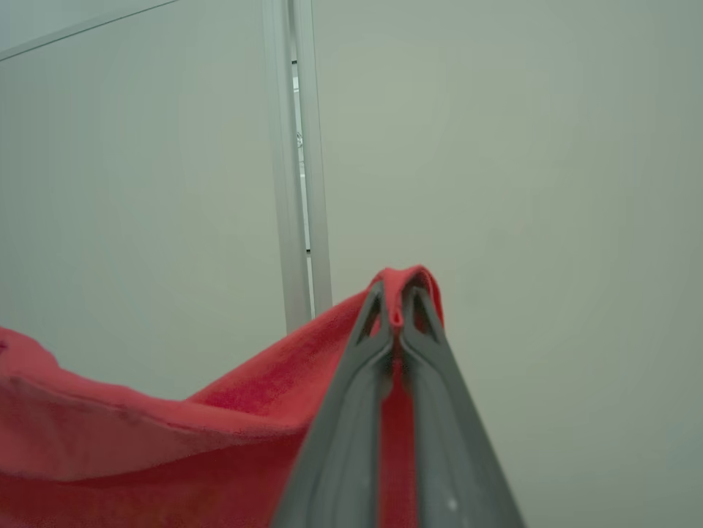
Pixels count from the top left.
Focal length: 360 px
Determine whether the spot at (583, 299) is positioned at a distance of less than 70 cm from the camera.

yes

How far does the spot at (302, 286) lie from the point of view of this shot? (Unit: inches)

about 22.9 in

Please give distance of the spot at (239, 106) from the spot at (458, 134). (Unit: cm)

about 36.4 cm

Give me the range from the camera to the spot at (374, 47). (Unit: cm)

about 54.8 cm

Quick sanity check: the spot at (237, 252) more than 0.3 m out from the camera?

yes

